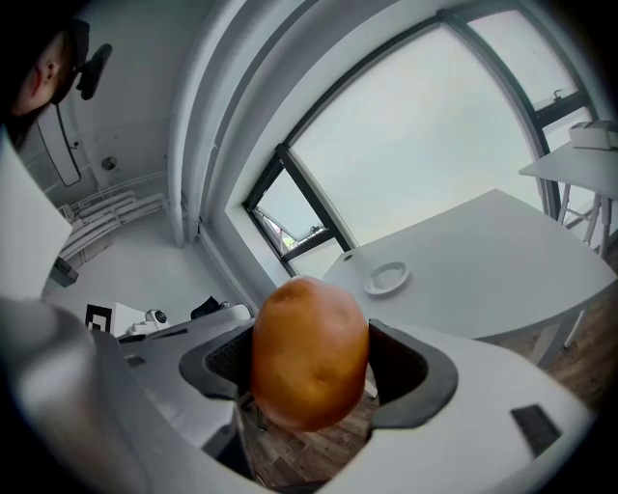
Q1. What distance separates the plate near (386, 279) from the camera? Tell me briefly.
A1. Around 16 inches.

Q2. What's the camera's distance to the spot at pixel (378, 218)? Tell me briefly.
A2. Depth: 41 inches.

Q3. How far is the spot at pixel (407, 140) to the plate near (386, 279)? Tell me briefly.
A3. roughly 35 inches

